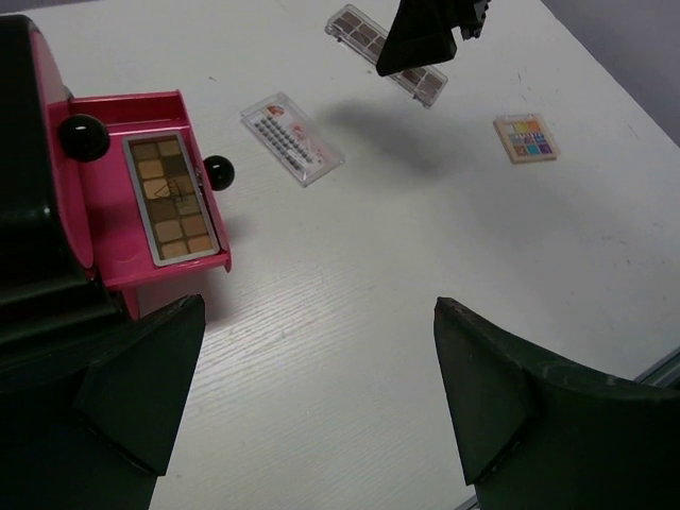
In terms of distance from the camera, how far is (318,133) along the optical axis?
1.648 feet

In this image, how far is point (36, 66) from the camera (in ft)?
0.856

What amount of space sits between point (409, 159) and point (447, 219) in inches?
3.51

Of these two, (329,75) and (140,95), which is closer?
(140,95)

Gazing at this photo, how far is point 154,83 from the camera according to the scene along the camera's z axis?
49.0 cm

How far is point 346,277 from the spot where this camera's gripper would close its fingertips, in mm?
283

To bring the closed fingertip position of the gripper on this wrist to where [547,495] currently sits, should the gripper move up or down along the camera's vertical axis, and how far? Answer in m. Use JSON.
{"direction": "down", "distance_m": 0.026}

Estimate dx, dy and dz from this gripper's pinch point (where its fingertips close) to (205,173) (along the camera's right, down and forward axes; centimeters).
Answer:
(-9.4, -8.4, 17.7)

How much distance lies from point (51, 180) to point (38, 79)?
0.079m

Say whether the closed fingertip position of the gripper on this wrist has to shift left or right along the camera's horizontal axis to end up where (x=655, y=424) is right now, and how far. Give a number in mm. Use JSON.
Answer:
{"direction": "right", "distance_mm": 42}

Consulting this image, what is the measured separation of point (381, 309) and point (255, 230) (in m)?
0.154

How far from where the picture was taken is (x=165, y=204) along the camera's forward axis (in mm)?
339

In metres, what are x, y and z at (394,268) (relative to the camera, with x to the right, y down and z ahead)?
(0.067, 0.010, 0.446)

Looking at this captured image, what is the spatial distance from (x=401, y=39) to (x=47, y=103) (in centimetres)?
27.2

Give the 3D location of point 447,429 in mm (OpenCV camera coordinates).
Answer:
(108, 159, 387)

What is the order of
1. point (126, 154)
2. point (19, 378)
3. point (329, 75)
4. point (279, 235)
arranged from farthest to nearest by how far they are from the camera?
point (329, 75) → point (279, 235) → point (126, 154) → point (19, 378)

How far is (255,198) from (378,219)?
0.451 feet

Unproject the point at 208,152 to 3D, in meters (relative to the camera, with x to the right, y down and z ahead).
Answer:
(-0.138, -0.119, 0.465)

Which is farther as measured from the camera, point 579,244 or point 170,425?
point 579,244

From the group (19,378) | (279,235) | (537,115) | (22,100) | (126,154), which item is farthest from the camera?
(537,115)

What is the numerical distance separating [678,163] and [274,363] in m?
0.639

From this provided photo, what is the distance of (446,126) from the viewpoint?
0.544 meters

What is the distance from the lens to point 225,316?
0.394 meters

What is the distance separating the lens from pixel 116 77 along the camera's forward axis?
48.4 cm

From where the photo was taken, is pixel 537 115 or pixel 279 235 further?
pixel 537 115

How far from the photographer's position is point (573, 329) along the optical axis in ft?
1.488

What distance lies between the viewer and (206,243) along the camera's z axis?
333 mm
